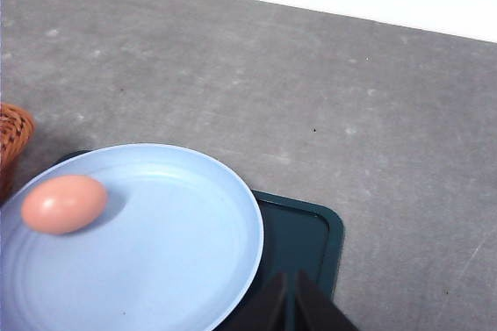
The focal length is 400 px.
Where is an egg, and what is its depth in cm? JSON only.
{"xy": [61, 205], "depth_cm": 29.4}
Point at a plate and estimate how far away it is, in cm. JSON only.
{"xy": [111, 296], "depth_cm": 28.9}
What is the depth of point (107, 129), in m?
0.417
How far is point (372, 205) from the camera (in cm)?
37.7
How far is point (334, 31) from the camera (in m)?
0.605
